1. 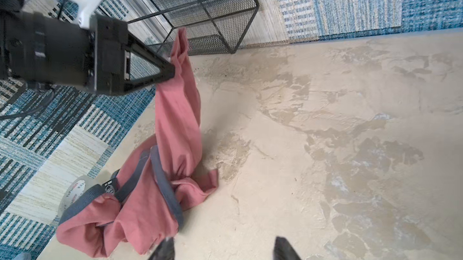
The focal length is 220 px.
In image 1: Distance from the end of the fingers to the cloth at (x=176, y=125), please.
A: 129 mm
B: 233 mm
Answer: B: 233 mm
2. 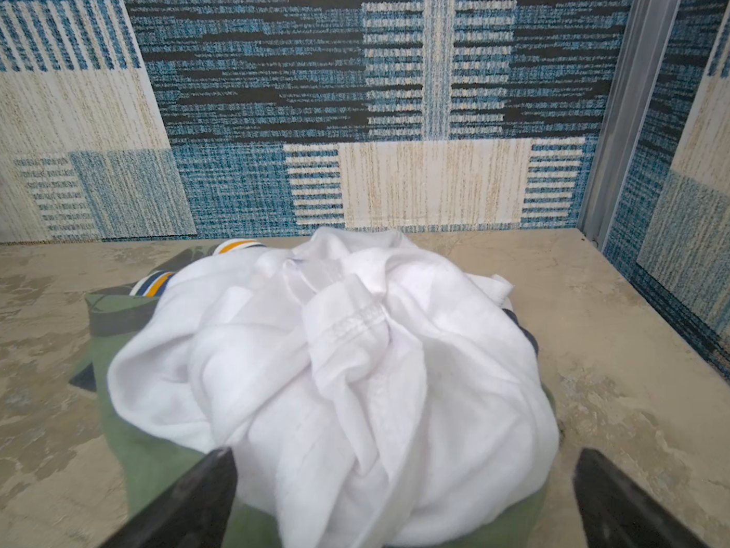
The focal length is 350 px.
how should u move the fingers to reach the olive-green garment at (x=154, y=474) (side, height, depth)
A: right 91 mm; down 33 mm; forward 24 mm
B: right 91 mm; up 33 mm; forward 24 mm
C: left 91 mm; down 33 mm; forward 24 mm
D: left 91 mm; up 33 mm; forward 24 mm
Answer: C: left 91 mm; down 33 mm; forward 24 mm
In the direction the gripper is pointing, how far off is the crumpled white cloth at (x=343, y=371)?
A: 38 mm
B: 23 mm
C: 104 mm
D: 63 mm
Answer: B: 23 mm
